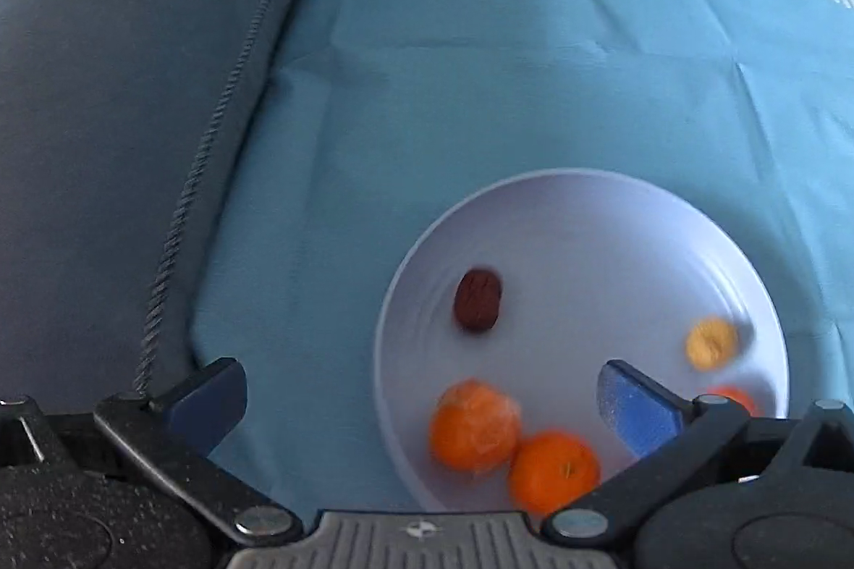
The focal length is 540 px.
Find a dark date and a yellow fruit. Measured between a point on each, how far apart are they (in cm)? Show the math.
Dark date: pixel (479, 299), depth ≈ 24.7 cm
Yellow fruit: pixel (711, 342), depth ≈ 22.7 cm
Offset in the image plane ≈ 11.3 cm
Depth offset = 24.7 - 22.7 = 2.0 cm
Distance = √(offset in the image plane² + depth offset²) = √(11.3² + 2.0²) = 11.5 cm
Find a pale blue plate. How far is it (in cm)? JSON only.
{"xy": [586, 214], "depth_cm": 27.0}
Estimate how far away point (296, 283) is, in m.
0.270
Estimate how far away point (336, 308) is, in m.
0.263
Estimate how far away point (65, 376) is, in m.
0.161
